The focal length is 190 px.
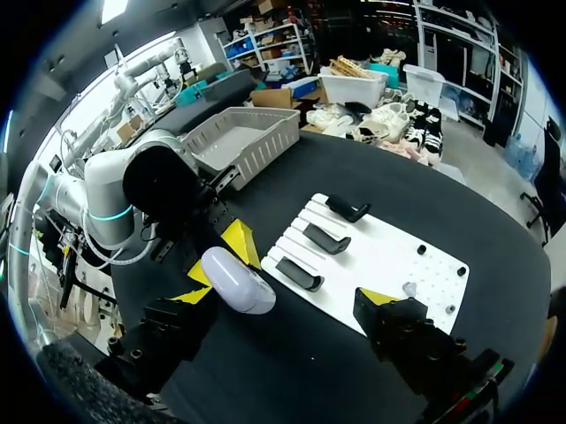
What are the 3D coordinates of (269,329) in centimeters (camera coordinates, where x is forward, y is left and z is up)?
(22.4, 2.4, -14.8)

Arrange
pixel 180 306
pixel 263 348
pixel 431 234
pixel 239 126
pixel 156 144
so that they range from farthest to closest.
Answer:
pixel 239 126, pixel 431 234, pixel 263 348, pixel 156 144, pixel 180 306

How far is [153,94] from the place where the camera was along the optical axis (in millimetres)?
2126

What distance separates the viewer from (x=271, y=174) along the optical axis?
1.308ft

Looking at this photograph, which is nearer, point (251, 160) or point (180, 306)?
point (180, 306)

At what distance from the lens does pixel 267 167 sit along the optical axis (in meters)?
0.417

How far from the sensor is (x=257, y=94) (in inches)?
51.58

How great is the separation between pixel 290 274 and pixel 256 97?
5.286 feet

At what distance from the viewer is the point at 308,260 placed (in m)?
0.262

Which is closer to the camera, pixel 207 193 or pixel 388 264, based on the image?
pixel 207 193

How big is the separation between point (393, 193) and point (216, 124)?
595 mm

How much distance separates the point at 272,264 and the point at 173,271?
21.5 cm

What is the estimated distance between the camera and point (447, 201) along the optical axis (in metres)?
0.252

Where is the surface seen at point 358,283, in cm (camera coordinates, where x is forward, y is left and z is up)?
(22.5, -9.5, -8.1)

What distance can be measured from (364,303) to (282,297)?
0.585 feet

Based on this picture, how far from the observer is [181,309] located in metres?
0.065

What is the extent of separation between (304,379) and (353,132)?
0.801 meters

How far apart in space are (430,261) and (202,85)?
2153 millimetres

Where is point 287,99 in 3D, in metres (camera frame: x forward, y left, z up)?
(1.260, -0.007, 0.981)

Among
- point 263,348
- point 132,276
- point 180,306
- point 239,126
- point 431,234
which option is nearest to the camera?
point 180,306

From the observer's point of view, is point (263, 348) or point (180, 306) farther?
point (263, 348)

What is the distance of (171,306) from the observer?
0.066 metres

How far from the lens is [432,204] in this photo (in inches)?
10.20
